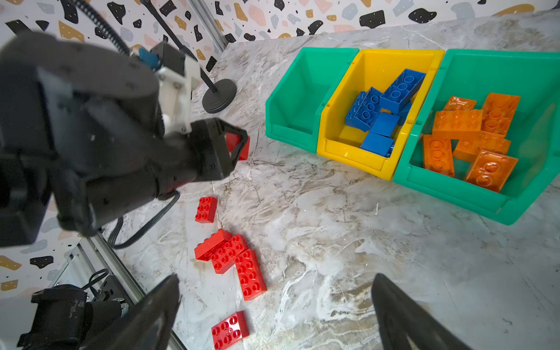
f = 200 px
Q1. Relative to the gripper, how far over to the left or right is the green bin located at (475, 73)?
1: 27 centimeters to the left
2: 27 centimeters to the right
A1. 2: 27 centimeters to the right

Q2. From the hand camera, give the green bin located at (475, 73)'s vertical offset from the gripper centerline.
1: 8 centimeters down
2: 8 centimeters up
A2. 2: 8 centimeters up

Q3. sideways offset the yellow bin located at (378, 64) vs gripper
1: 17 centimeters to the left
2: 17 centimeters to the right
A3. 2: 17 centimeters to the right

Q4. How far forward of the tool tip is the green bin located at (475, 73), along the tool axis?
1: 6 centimeters
2: 48 centimeters
3: 11 centimeters
4: 23 centimeters
A4. 4: 23 centimeters

Q5. Depth reading at the yellow bin located at (378, 64)?
1: 33 centimeters
2: 16 centimeters
A5. 1: 33 centimeters

